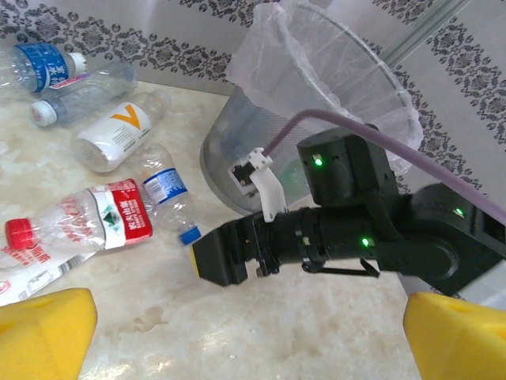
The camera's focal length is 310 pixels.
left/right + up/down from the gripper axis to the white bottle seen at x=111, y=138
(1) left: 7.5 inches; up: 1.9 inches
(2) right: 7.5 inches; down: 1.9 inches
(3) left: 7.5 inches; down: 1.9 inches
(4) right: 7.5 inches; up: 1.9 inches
(3) left: 7.5 inches; down: 1.9 inches

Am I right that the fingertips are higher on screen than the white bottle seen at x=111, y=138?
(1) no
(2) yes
(1) no

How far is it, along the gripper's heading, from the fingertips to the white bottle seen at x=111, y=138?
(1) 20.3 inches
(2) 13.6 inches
(2) 13.6 inches

